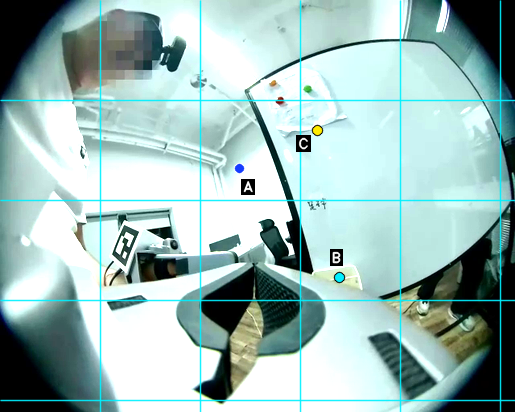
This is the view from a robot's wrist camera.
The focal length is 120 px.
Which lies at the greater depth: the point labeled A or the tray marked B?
the point labeled A

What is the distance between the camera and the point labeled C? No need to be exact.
12 inches

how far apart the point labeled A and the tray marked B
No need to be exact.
112 inches

